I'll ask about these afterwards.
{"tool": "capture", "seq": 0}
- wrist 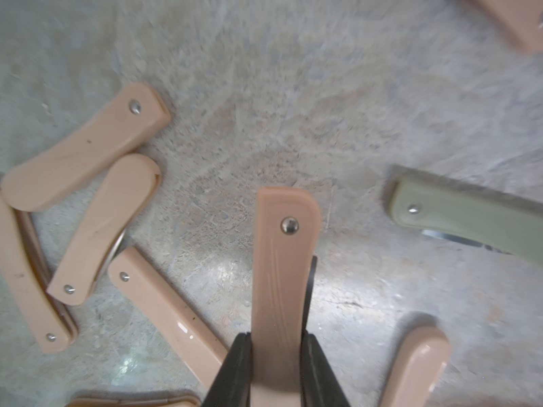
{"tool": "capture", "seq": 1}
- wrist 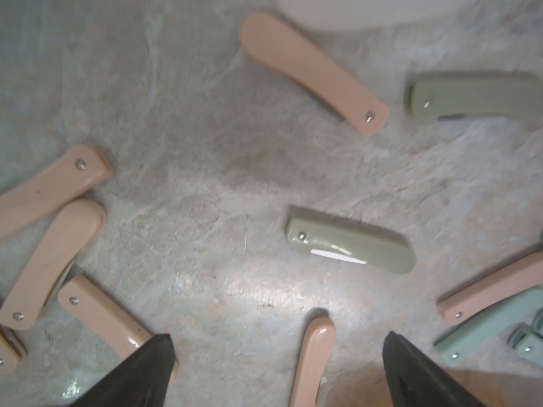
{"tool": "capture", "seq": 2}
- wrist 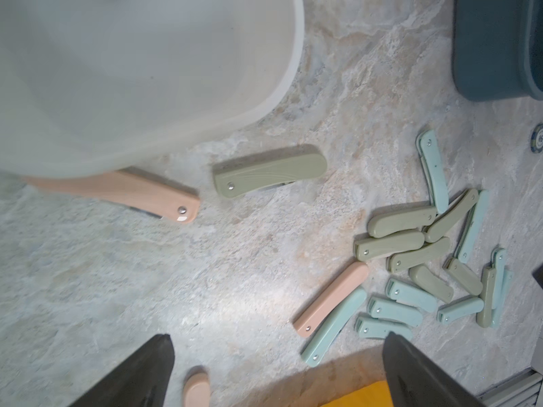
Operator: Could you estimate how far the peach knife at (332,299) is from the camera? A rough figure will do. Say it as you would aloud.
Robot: two hundred twenty-six millimetres
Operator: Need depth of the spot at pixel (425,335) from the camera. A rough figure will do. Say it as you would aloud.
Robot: three hundred ten millimetres
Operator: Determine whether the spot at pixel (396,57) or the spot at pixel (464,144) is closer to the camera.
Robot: the spot at pixel (396,57)
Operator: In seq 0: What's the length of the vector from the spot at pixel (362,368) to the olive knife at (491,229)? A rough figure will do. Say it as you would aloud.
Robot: ninety-eight millimetres
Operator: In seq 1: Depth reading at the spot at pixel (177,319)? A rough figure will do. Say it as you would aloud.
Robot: one hundred sixty-six millimetres
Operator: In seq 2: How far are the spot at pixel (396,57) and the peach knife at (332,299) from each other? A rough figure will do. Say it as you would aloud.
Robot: two hundred twenty-eight millimetres
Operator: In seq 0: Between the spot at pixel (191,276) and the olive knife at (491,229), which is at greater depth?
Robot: the spot at pixel (191,276)
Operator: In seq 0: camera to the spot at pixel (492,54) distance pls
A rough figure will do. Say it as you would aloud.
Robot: ninety-six millimetres
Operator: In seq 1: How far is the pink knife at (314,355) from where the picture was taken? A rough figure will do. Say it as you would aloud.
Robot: one hundred sixty-eight millimetres
